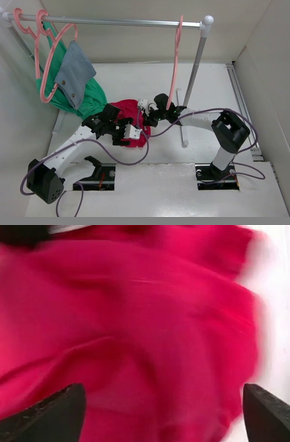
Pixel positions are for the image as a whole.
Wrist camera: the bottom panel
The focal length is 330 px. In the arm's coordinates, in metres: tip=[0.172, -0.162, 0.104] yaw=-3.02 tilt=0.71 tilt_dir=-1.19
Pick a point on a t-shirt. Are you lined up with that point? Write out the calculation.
T-shirt: at (95, 313)
Where the gripper would land if it went straight down: (178, 368)
Error right in the picture ≈ -0.044 m
Error up in the picture ≈ 0.031 m
Picture right, in the arm's axes = (cos(yaw), sin(yaw)) = (cos(-3.02), sin(-3.02)) = (-0.993, -0.121)
Picture up, in the arm's axes = (-sin(yaw), cos(yaw)) = (0.121, -0.993)
Move = error right × picture right + error up × picture up = -0.044 × (-0.993, -0.121) + 0.031 × (0.121, -0.993) = (0.047, -0.025) m
Target = tip + move = (0.172, -0.162) + (0.047, -0.025) = (0.219, -0.187) m
Distance to move = √(0.047² + (-0.025)²) = 0.053 m
Lined up (within 0.02 m)? 0.053 ≥ 0.02, so no
